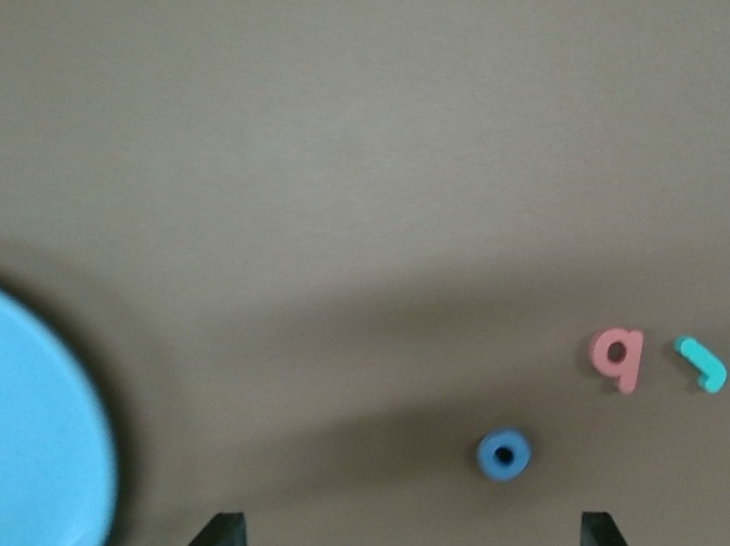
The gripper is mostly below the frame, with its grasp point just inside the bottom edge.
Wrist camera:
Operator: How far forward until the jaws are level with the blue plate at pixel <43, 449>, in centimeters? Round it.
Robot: 10
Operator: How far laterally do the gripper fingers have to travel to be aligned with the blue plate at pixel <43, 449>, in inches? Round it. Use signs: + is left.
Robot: 7
